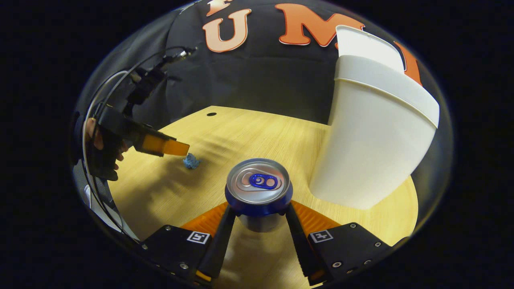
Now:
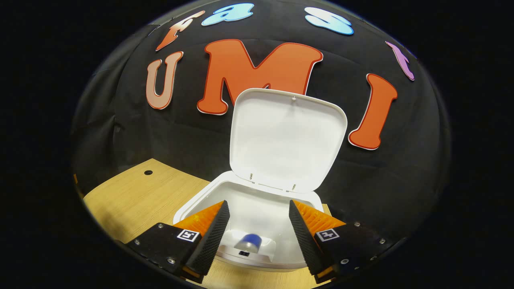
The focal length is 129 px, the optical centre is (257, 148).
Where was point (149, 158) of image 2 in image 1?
[208, 105]
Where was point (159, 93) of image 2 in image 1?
[227, 38]
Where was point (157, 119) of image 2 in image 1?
[224, 61]
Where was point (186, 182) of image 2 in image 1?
[258, 116]
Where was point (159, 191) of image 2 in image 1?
[230, 125]
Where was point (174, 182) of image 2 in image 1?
[245, 117]
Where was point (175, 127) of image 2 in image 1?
[251, 61]
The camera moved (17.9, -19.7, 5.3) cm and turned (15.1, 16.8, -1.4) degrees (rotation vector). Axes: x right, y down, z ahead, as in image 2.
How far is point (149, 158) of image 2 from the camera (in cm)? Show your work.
Same point in image 1: (208, 105)
Lens distortion: too large to triangulate
Estimated depth ≈ 61.1 cm
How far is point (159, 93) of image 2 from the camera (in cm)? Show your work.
Same point in image 1: (227, 38)
Lens distortion: too large to triangulate
Estimated depth ≈ 37.7 cm
